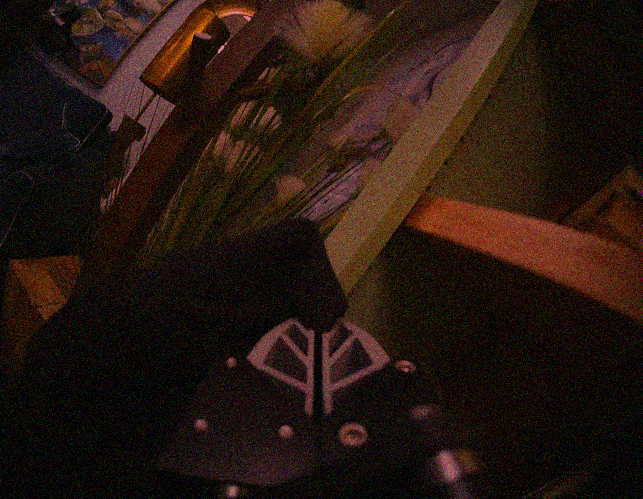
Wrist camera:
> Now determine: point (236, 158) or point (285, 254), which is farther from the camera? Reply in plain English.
Of point (236, 158) and point (285, 254), the one farther from the camera is point (236, 158).
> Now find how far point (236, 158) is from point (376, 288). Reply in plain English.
The distance of point (376, 288) from point (236, 158) is about 393 mm.
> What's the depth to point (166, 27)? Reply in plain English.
The estimated depth of point (166, 27) from the camera is 1186 mm.
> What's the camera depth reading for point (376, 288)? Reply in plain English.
From where the picture was taken, point (376, 288) is about 240 mm away.
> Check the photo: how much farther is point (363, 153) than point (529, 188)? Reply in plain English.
The distance from the camera to point (363, 153) exceeds that to point (529, 188) by 596 mm.
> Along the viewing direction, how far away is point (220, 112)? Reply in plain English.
The picture puts point (220, 112) at a depth of 384 mm.
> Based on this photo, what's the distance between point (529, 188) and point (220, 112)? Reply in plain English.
Going straight from point (529, 188) to point (220, 112) covers 480 mm.
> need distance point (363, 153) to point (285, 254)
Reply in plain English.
distance from point (363, 153) to point (285, 254) is roughly 869 mm
